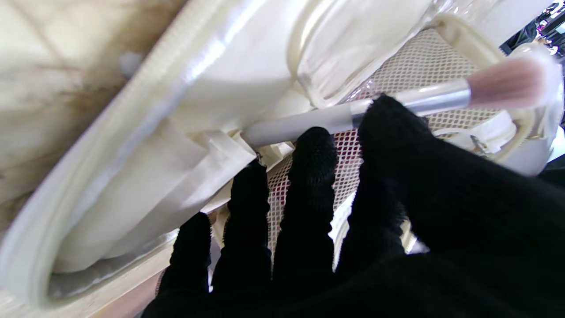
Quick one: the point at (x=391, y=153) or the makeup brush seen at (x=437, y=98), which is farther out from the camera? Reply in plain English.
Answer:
Of the makeup brush seen at (x=437, y=98) and the point at (x=391, y=153), the camera is farther from the makeup brush seen at (x=437, y=98).
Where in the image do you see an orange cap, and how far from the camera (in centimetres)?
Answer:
I don't see the orange cap anywhere in the frame.
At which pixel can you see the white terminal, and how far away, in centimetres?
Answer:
I can't see the white terminal here.
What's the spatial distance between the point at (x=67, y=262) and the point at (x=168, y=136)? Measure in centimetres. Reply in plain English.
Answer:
Taking depth into account, the point at (x=67, y=262) and the point at (x=168, y=136) are 6.0 centimetres apart.
